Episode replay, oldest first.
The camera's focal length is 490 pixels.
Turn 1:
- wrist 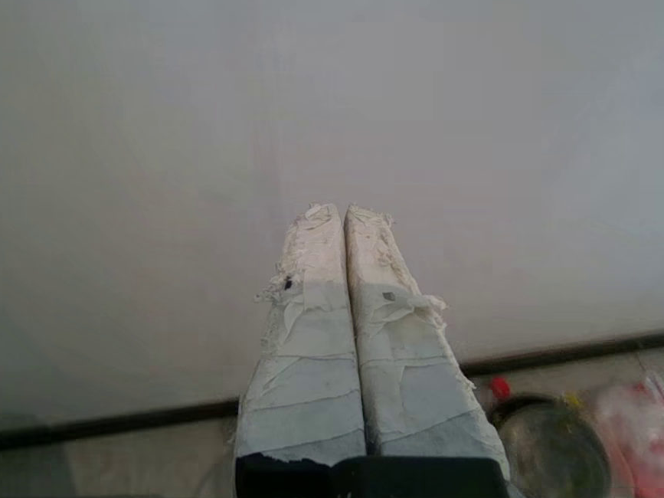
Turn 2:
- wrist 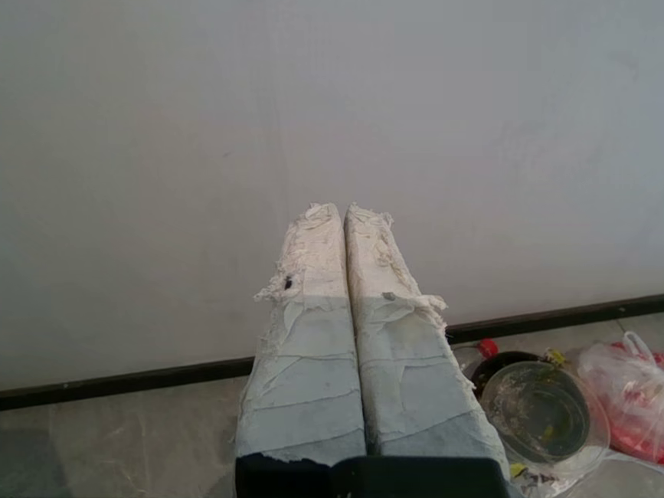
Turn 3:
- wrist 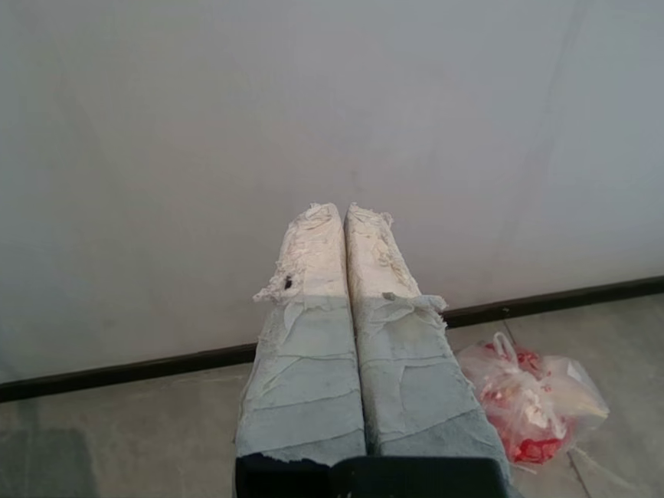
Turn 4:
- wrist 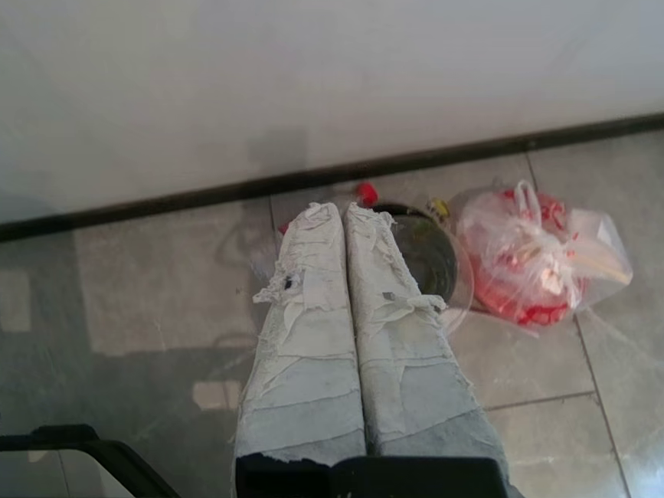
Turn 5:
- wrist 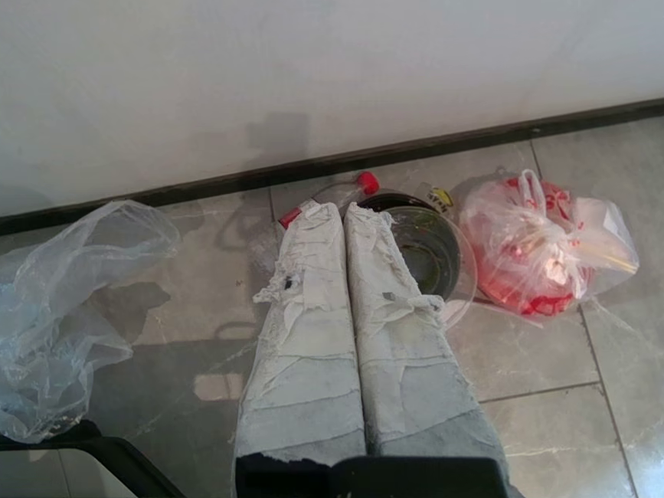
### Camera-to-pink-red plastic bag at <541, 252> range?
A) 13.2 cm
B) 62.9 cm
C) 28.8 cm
B

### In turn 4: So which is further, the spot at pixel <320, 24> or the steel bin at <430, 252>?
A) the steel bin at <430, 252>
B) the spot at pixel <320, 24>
A

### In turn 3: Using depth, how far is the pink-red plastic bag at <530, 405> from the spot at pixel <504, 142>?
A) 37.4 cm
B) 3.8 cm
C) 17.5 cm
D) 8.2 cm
A

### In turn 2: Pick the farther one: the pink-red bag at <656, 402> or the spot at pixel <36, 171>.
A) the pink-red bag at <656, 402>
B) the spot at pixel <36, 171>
A

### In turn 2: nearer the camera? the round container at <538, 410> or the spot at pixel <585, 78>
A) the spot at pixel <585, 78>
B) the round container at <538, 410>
A

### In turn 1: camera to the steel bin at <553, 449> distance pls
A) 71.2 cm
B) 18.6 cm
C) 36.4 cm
A

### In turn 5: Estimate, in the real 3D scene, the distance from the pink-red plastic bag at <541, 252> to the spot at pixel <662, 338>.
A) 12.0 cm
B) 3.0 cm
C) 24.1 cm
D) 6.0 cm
C

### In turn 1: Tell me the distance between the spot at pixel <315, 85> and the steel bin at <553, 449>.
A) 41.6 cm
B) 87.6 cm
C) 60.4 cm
C

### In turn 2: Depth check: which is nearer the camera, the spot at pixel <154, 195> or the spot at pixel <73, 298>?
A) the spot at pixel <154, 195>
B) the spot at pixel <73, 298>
A

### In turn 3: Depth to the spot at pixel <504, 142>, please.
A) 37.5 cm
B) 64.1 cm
B

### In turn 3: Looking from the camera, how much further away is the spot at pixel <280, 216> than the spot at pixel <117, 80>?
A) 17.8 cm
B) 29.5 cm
A

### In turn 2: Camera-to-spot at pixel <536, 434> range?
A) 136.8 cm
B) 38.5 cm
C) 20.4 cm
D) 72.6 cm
D

